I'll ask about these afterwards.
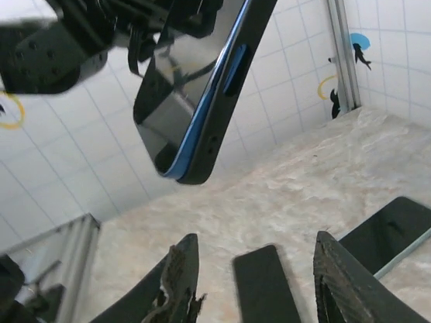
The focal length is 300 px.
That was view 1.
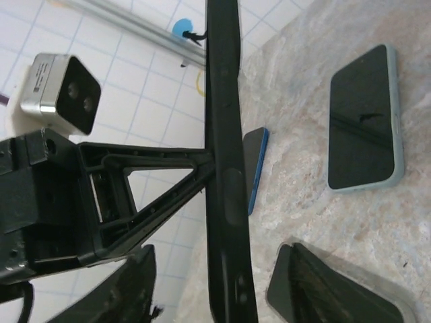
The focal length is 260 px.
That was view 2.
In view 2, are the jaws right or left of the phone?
left
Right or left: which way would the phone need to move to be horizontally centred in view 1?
left
